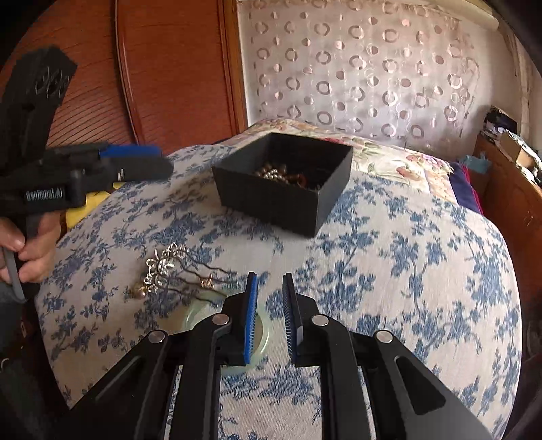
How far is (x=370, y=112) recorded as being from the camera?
1.575 meters

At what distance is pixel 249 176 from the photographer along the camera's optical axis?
0.197 meters

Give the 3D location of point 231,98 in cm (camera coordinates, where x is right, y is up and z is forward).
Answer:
(-26.0, 86.6, 118.6)

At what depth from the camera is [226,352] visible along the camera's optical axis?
0.063 m

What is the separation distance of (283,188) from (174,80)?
1.043 meters

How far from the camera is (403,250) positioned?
0.182m

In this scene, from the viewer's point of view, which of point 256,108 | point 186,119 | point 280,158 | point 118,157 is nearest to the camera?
point 118,157

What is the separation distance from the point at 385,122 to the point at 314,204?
198.4 cm

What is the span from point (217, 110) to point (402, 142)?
1661 millimetres

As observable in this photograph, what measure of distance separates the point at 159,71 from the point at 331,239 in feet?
3.475

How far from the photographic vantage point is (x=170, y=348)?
0.061m

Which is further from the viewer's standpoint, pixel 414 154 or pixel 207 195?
pixel 414 154

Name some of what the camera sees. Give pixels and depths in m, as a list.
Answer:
- blue-and-white floral cloth [407,271]: 0.165 m

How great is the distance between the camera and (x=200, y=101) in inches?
38.49

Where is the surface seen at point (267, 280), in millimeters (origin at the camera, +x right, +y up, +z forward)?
(-2, -45, 176)

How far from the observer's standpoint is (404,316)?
0.440 ft

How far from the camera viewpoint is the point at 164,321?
0.489 feet

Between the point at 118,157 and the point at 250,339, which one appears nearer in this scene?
the point at 250,339
